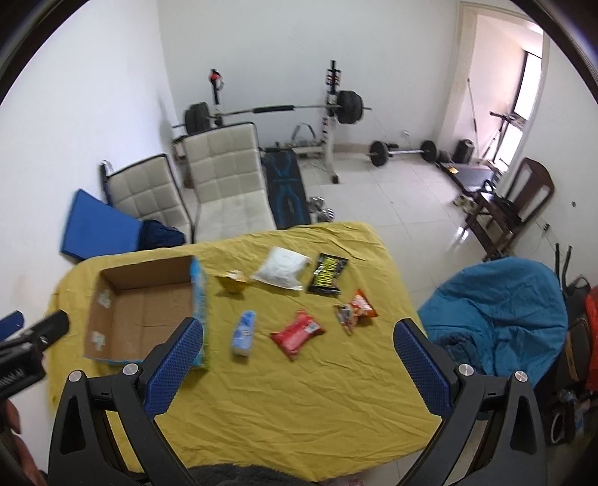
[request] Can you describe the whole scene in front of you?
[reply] I see a table covered with a yellow cloth, holding an open cardboard box and several small packets. Behind it are pale padded chairs and a barbell on a rack, with a dark wooden chair and a blue bean bag-like heap to the right. The room has white walls and a light tiled floor.
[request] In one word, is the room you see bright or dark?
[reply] Bright
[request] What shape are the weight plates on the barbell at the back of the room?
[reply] Round, like discs
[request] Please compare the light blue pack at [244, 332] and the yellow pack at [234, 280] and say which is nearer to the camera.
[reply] That's the light blue pack.
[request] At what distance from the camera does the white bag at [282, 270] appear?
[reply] Depth: 56.9 centimeters.
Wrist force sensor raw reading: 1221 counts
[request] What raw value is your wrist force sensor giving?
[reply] 1221 counts
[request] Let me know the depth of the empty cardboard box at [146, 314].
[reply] Estimated at 52.4 centimeters.
